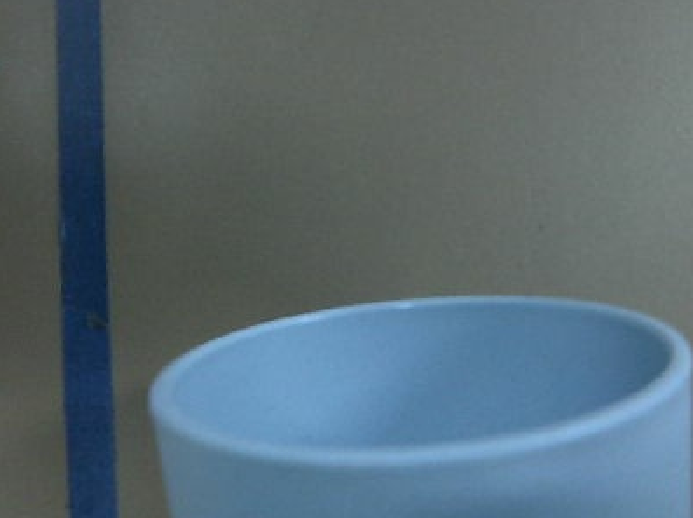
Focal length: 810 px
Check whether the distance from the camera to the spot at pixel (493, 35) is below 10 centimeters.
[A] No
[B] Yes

A

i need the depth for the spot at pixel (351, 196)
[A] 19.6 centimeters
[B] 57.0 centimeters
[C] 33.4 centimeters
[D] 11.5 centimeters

A

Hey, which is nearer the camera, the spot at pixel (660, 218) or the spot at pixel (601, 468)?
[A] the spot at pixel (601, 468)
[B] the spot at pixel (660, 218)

A

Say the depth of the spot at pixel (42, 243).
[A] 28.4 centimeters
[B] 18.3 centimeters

B

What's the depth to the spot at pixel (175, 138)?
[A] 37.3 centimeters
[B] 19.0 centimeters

B

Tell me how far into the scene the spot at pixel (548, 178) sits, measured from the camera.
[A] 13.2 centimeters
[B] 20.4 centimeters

B

